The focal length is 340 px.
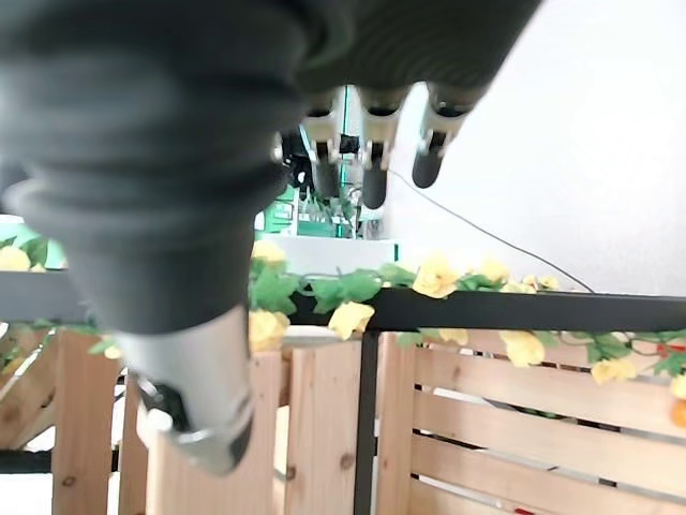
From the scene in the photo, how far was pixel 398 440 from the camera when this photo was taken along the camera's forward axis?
0.484 m

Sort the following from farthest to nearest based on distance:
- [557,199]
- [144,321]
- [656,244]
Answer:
[557,199] > [656,244] > [144,321]

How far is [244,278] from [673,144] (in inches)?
44.25

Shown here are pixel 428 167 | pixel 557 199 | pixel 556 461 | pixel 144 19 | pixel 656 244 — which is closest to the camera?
pixel 144 19

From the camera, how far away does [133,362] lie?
6.8 centimetres

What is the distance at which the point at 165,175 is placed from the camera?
48 mm

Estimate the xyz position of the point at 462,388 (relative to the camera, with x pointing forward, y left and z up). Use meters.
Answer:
(0.476, -0.191, -0.161)

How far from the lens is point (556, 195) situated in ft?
3.419

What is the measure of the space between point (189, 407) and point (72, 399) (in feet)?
1.353

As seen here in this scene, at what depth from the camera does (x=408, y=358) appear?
506mm

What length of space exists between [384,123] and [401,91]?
0.061m

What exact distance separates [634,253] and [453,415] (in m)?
0.734

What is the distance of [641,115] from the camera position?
83.7 cm

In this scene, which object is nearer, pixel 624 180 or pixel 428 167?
pixel 428 167

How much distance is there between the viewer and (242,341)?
0.247ft

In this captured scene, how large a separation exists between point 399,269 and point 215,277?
18.2 cm

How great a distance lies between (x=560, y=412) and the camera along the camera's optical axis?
16.29 inches

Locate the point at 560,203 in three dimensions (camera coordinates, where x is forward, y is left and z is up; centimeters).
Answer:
(102.9, -70.7, 21.5)

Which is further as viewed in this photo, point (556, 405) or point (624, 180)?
point (624, 180)

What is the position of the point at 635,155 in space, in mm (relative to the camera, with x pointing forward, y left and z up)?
(848, -777, 300)

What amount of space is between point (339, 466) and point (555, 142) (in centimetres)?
123.4

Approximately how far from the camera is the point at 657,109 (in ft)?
2.637

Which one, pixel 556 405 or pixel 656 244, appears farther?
pixel 656 244
